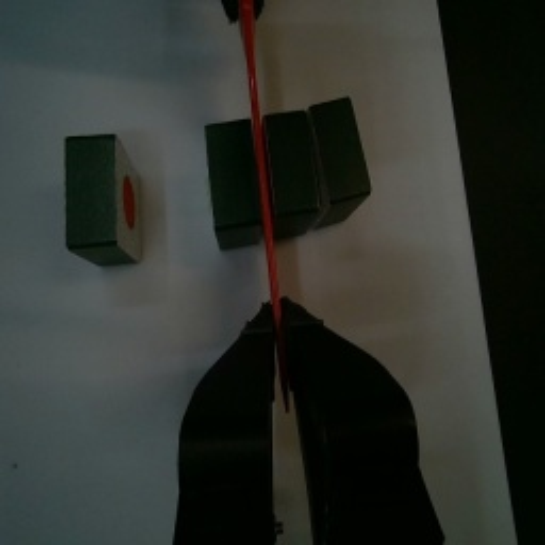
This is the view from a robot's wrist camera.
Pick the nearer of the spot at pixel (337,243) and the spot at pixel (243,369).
The spot at pixel (243,369), by the look of it.
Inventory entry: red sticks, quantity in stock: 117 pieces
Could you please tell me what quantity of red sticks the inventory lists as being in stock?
The inventory lists 117 pieces in stock.
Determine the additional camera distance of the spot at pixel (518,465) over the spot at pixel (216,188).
It's 1.4 inches farther away.
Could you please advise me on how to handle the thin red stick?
Hold it gently, without bending it
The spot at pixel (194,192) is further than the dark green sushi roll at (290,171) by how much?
Looks like 1.2 inches.
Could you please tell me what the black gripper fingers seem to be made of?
Black plastic
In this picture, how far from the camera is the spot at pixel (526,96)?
I'd estimate 7.3 inches.
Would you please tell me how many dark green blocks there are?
There are four dark green blocks.
